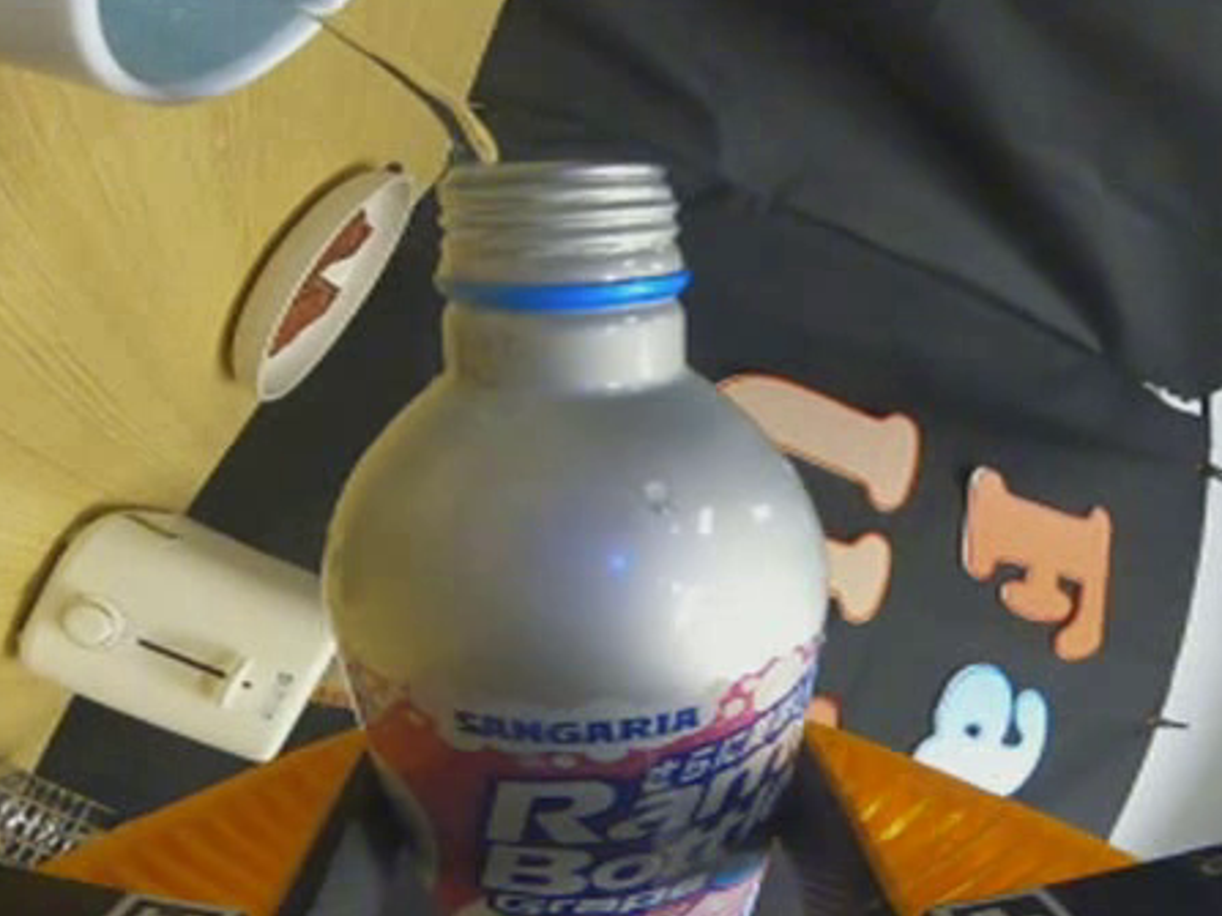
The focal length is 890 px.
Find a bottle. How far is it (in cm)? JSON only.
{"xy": [572, 553], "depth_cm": 9.0}
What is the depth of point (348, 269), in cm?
62.2
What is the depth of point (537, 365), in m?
0.095
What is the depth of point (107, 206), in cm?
27.4
